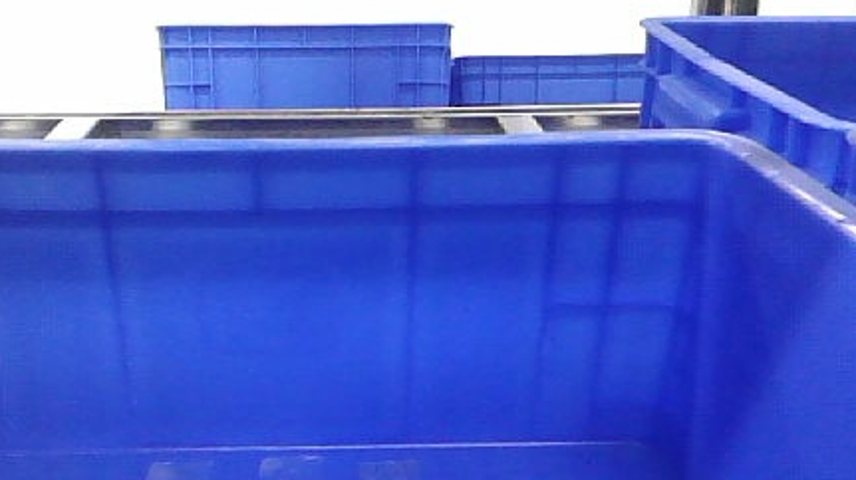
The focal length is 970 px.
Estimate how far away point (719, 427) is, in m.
0.413
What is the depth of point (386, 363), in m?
0.460
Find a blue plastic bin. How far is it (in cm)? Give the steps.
Pixel: (296, 66)
Endpoints: (164, 68), (450, 65)
Apparent span = sqrt((450 - 164)^2 + (68 - 65)^2) = 286 px
Actual span: about 36.7 cm
Depth = focal length * actual span / apparent span = 970 * 36.7 / 286 = 124.5 cm
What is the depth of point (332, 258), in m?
0.435
